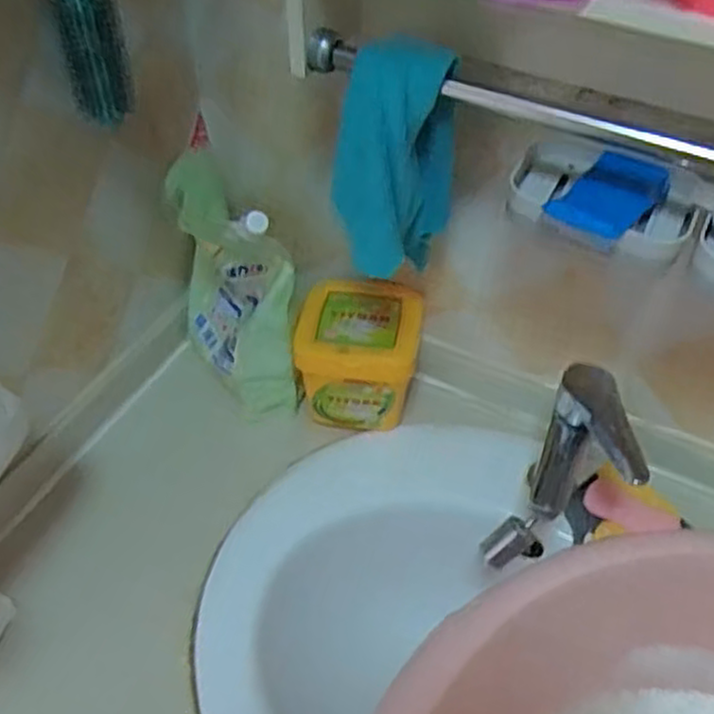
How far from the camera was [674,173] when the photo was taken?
0.533 meters

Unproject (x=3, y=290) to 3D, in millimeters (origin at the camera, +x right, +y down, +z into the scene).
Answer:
(-288, -54, 613)

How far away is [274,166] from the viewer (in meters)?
0.720

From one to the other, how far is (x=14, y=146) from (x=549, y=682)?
0.553 meters

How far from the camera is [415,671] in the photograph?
1.443ft

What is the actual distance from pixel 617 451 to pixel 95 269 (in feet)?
1.607

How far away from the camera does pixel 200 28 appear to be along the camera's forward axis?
670mm

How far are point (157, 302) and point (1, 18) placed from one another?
1.075 ft

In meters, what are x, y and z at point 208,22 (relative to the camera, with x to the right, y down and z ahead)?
(-0.131, -0.296, 0.665)

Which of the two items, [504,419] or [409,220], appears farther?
[504,419]

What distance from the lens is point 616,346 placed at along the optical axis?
69.0 cm

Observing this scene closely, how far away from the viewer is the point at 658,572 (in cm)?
50.0

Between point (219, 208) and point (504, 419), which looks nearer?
point (219, 208)

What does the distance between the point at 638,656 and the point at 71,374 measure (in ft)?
1.775

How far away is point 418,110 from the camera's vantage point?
0.511m

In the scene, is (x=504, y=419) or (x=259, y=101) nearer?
(x=259, y=101)

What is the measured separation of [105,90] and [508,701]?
50.5 cm

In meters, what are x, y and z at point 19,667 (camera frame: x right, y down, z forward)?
(-0.290, 0.267, 0.648)

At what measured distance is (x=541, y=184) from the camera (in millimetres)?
552

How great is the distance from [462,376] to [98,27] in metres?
0.477

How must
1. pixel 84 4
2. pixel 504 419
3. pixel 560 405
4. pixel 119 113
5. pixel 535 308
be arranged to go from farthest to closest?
pixel 504 419 > pixel 535 308 > pixel 560 405 > pixel 119 113 > pixel 84 4

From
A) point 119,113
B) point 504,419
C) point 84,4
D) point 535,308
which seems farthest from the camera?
point 504,419

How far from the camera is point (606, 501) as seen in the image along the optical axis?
27.74 inches
